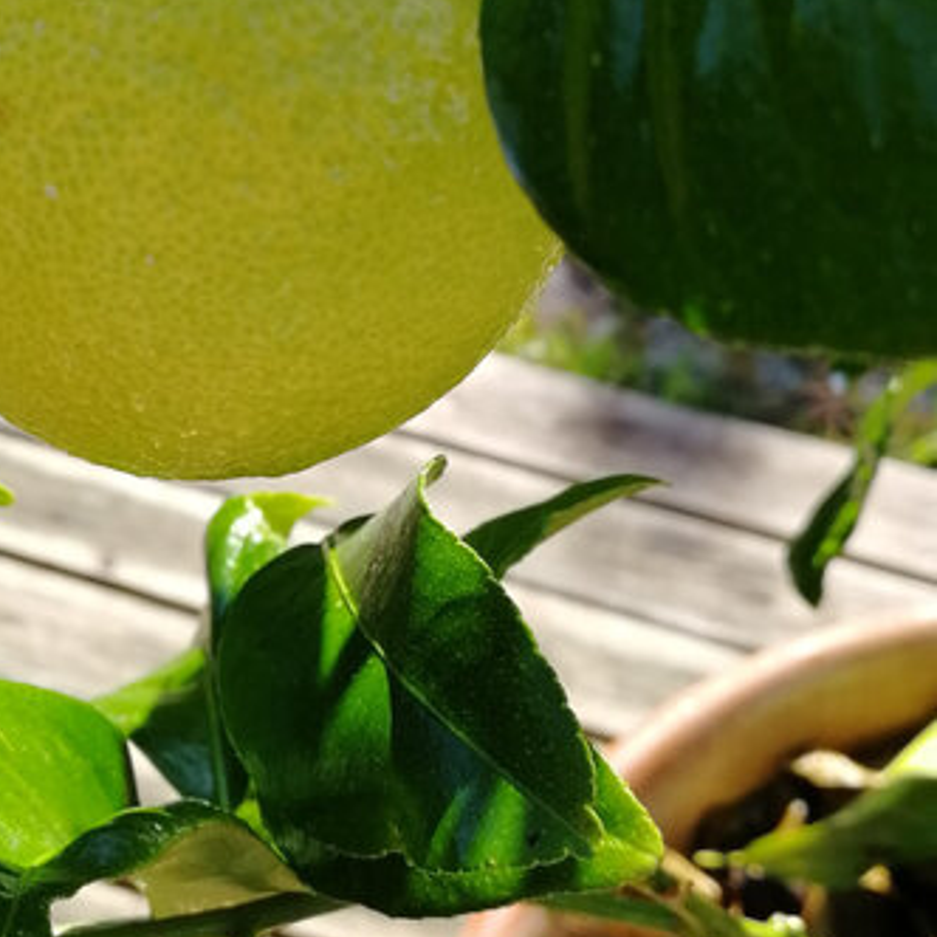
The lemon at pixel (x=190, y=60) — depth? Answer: Estimated at 31.3 cm.
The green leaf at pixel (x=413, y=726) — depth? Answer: Estimated at 36.6 cm.
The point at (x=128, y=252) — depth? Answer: Estimated at 32.1 cm.
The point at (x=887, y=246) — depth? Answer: Estimated at 26.0 cm.
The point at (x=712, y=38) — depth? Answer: Estimated at 26.5 cm.
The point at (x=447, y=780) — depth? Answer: Estimated at 35.8 cm.
